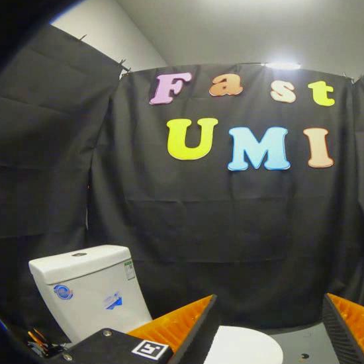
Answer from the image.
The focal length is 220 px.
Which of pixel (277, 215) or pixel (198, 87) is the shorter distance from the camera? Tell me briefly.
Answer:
Closer: pixel (277, 215)
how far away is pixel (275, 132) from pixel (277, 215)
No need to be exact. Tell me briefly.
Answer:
~23 inches
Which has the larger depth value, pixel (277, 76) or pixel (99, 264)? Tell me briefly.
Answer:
Pixel (277, 76) is farther.
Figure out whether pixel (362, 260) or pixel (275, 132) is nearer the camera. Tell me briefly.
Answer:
Pixel (362, 260), by the look of it.
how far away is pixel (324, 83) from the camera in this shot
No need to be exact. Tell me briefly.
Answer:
About 49 inches.
